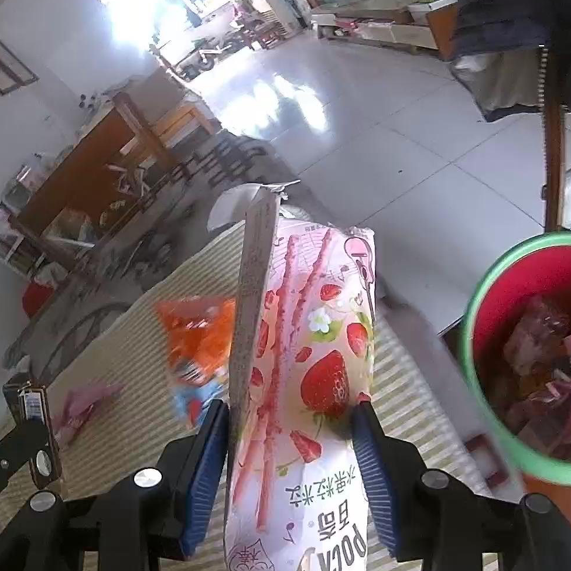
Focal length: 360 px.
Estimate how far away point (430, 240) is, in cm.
119.1
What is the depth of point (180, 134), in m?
1.836
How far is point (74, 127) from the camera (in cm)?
221.6
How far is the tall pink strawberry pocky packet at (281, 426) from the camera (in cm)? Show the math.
True size ≈ 3.8 cm
Endpoints: (232, 425), (348, 429)
Size in pixels = sqrt((348 - 232)^2 + (429 - 425)^2) = 116 px
Depth = focal length * true size / size in pixels = 360 * 3.8 / 116 = 11.8 cm
